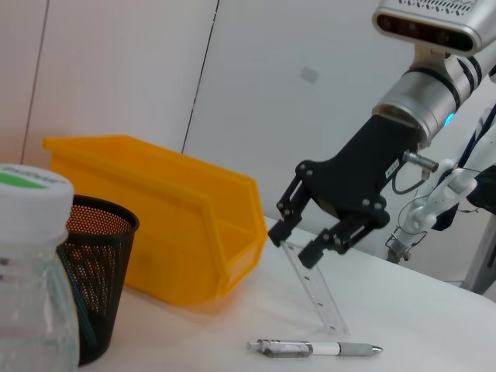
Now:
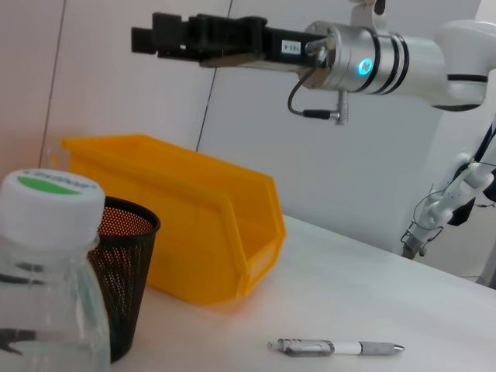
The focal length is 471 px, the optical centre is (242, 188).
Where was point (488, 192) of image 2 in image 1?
[472, 198]
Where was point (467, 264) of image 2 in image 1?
[451, 269]
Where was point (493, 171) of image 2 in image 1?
[476, 177]
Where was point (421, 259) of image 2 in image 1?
[405, 263]
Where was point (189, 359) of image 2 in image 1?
[167, 359]
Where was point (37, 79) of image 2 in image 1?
[19, 78]
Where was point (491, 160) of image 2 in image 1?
[474, 166]
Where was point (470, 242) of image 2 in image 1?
[453, 247]
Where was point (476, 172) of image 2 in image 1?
[459, 178]
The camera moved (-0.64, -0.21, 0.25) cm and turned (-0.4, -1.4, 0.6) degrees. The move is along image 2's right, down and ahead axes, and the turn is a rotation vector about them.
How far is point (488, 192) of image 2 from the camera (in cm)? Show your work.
In image 1: (472, 198)
Lens distortion: small
Corrected for the turn = (472, 198) rotated by (0.4, 1.4, -0.6) degrees = (486, 192)
Shift in x = 486 - 488 = -2 px, too small to triangulate
Depth ≈ 182.4 cm
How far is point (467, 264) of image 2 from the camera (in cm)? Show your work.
In image 1: (451, 269)
Lens distortion: small
Corrected for the turn = (451, 269) rotated by (0.4, 1.4, -0.6) degrees = (466, 264)
Shift in x = 466 - 467 = -1 px, too small to triangulate
Depth ≈ 234.1 cm
